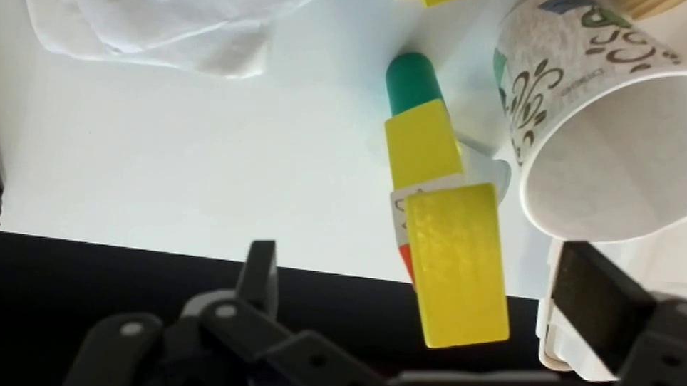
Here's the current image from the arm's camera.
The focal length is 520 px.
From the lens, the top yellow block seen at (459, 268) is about 18.0 centimetres away.
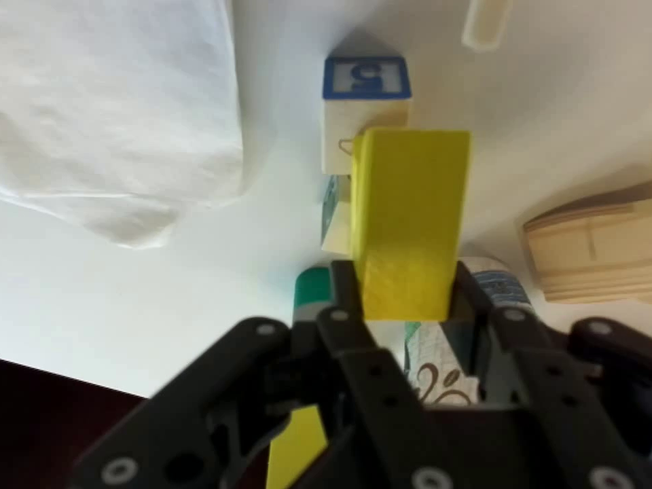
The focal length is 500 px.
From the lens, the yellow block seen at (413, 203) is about 14.7 centimetres away.
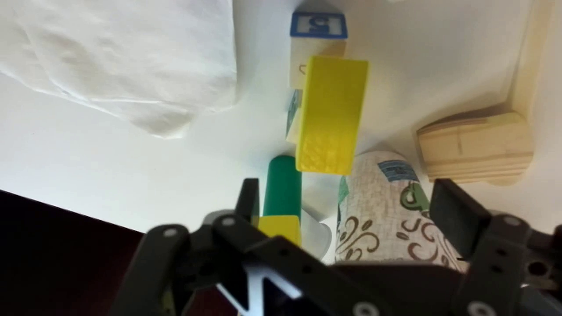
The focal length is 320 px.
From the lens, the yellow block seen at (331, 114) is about 15.9 centimetres away.
